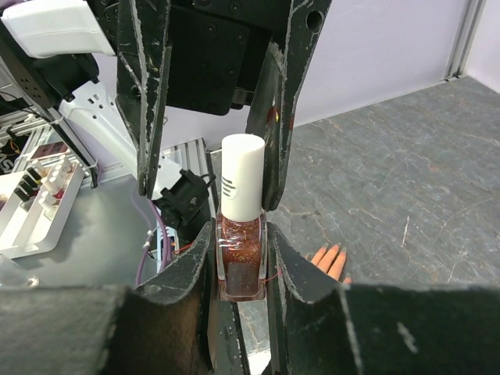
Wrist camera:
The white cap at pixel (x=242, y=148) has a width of 1.5 cm.
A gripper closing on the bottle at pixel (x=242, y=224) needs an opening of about 1.9 cm.
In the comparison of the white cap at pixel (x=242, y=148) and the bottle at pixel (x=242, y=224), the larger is the bottle.
